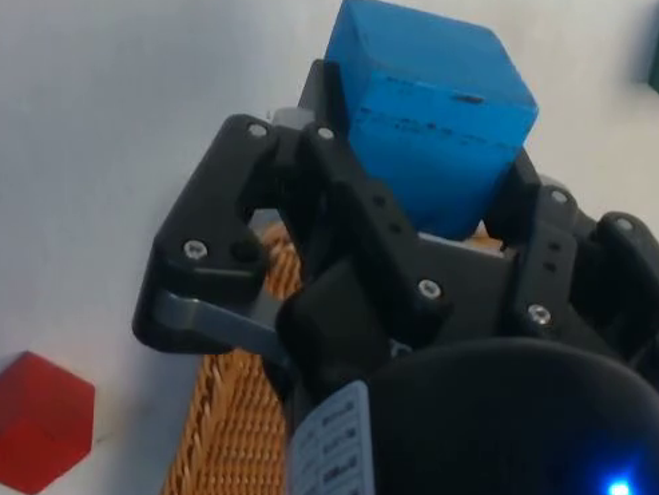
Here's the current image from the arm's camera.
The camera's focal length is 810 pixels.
Does the gap between the lens and the blue cube at (428, 109) exceed 17 inches?
(a) No (b) Yes
a
Checking: how far is the spot at pixel (130, 212) from my camera right now?
(a) 2 inches (b) 16 inches (c) 4 inches (d) 8 inches
b
What's the camera depth reading for the spot at pixel (480, 430)?
(a) 9 inches (b) 2 inches (c) 20 inches (d) 4 inches
d
I want to know how far the spot at pixel (520, 466) is from the camera.
(a) 2 inches (b) 4 inches
b
Which of the spot at pixel (51, 102) and the spot at pixel (258, 472) is at the front, depth-wise?
(a) the spot at pixel (258, 472) (b) the spot at pixel (51, 102)
b
Is it the case that the spot at pixel (154, 381) lies farther from the camera than the spot at pixel (631, 4)?
(a) Yes (b) No
a
